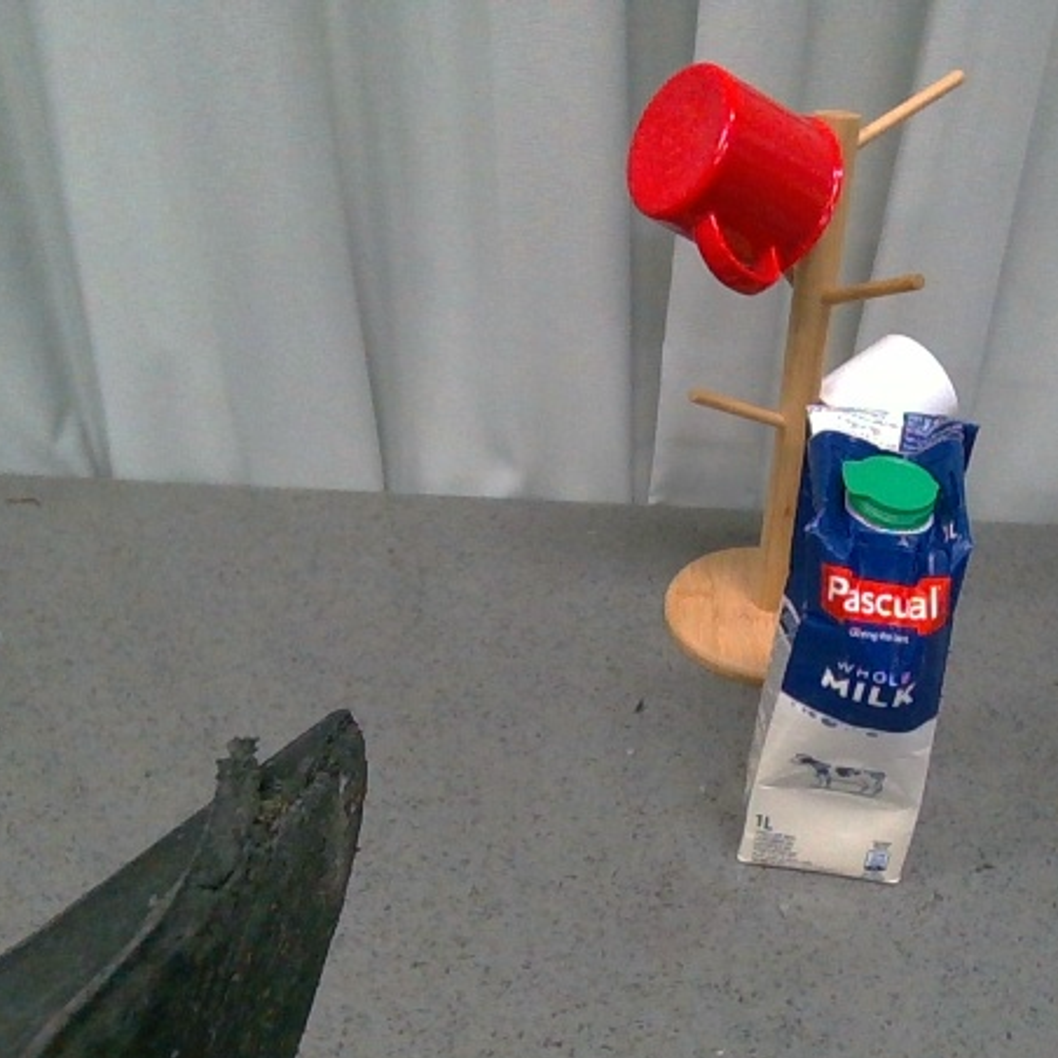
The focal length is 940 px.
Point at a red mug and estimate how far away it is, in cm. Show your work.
Pixel: (733, 169)
Opposite edges: (636, 131), (823, 229)
Span in the image = √((823 - 636)² + (229 - 131)²) = 211 px
Actual span ≈ 9.2 cm
Distance from the camera = focal length × actual span / span in the image = 940 × 9.2 / 211 = 41.0 cm
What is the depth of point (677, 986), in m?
0.378
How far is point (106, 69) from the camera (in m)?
0.545
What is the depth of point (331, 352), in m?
0.639
